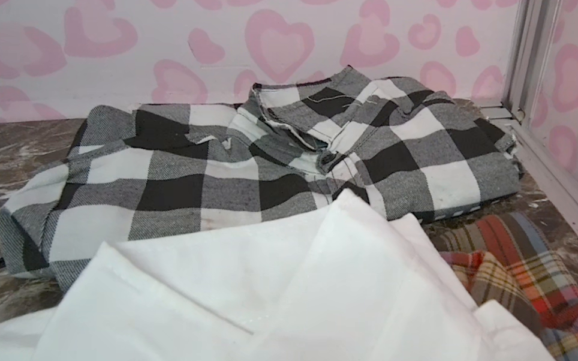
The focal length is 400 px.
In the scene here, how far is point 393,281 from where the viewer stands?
5.98 inches

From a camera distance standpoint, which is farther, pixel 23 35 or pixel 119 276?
pixel 23 35

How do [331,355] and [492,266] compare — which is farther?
[492,266]

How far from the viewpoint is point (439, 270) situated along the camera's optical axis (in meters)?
0.177

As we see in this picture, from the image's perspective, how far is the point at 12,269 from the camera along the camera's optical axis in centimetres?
28.5

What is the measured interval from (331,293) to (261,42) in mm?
358

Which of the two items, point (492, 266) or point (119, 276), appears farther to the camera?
point (492, 266)

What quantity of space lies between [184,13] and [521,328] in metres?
0.426

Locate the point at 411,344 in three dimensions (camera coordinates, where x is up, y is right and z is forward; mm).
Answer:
(-53, 42, 135)

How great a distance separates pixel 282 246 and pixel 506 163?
194mm

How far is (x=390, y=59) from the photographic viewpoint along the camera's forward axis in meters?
0.463

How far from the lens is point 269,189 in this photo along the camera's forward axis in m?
0.311

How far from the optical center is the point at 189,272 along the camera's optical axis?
0.619ft

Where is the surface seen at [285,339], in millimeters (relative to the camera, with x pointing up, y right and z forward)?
(-54, 0, 154)

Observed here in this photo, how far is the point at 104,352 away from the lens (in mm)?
165

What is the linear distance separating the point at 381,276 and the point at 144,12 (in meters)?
0.399

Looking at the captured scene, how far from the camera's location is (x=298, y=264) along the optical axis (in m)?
0.186

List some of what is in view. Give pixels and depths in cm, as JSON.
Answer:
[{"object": "plaid cloth", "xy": [537, 286], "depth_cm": 21.1}]
